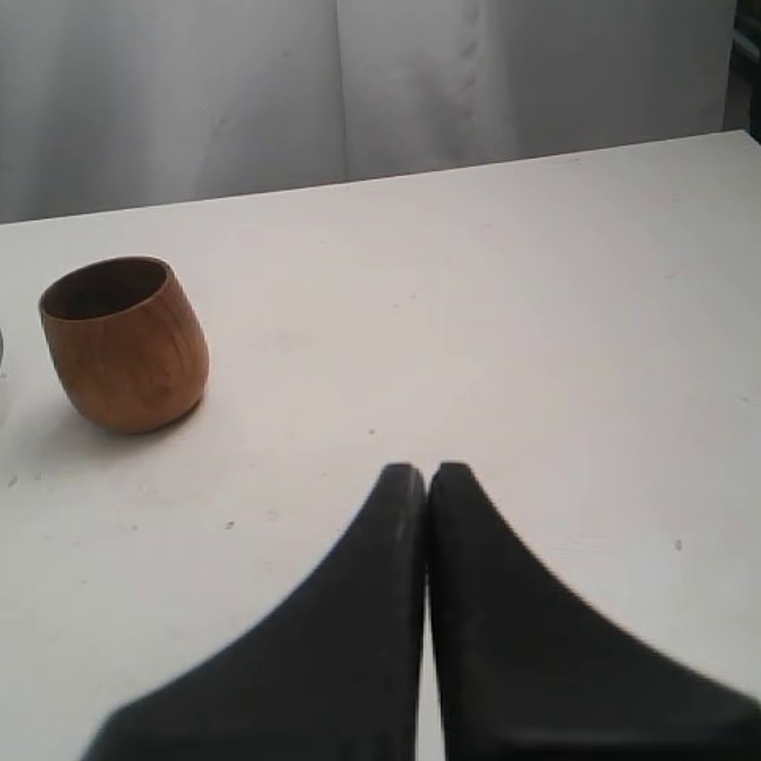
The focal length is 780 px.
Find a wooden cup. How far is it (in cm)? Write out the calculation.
Position in the image: (124, 343)
Edges: (94, 264), (160, 429)
Size in the image = sqrt((160 - 94)**2 + (429 - 264)**2) = 178 px
Actual size ~ 9.7 cm
Depth = focal length * actual size / size in the image = 780 * 9.7 / 178 = 42.5 cm
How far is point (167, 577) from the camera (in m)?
0.340
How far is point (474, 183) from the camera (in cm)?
65.7
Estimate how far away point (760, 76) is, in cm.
86.7
